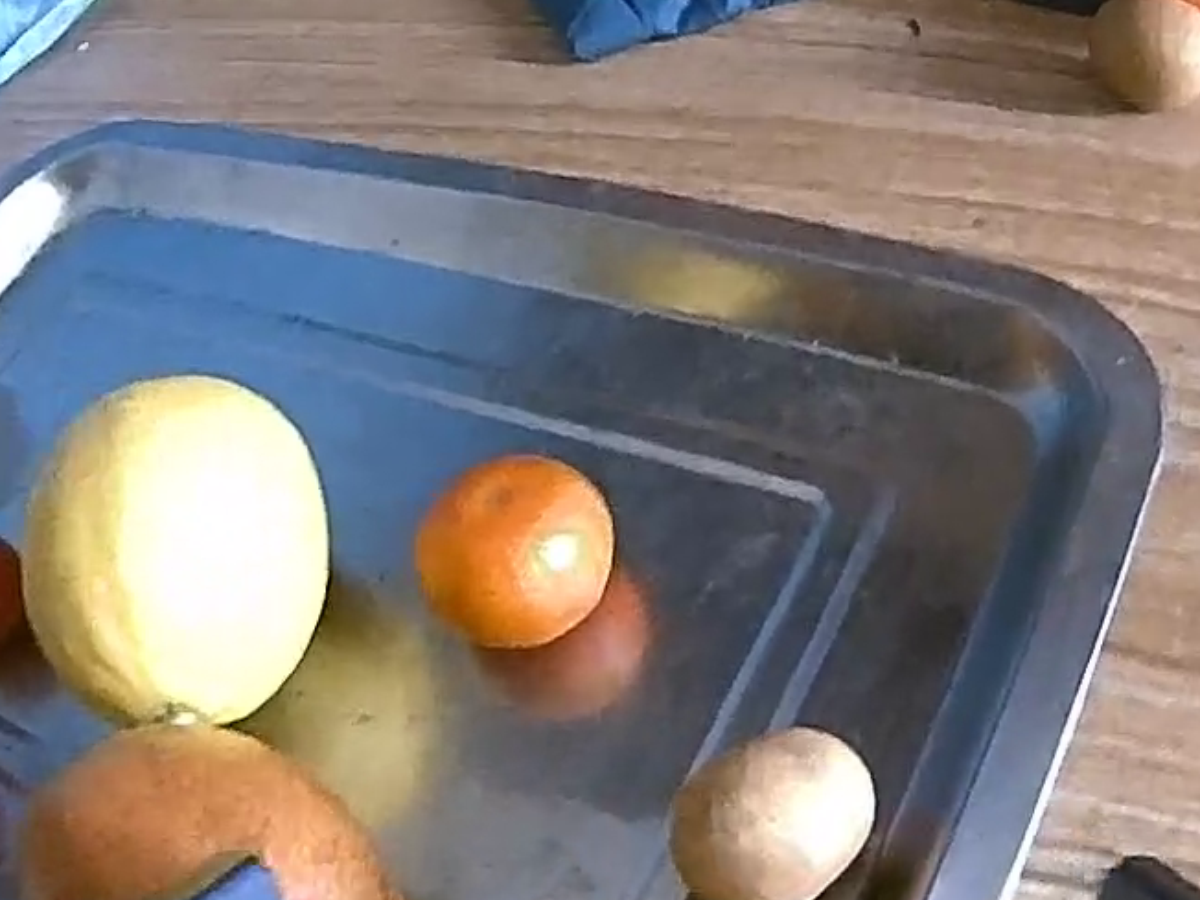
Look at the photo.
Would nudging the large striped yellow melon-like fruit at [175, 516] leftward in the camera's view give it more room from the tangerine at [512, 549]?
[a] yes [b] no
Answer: [a]
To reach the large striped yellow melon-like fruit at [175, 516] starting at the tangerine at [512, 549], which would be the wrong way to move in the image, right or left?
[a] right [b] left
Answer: [a]
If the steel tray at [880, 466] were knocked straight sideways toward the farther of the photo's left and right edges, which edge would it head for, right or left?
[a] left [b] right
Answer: [a]
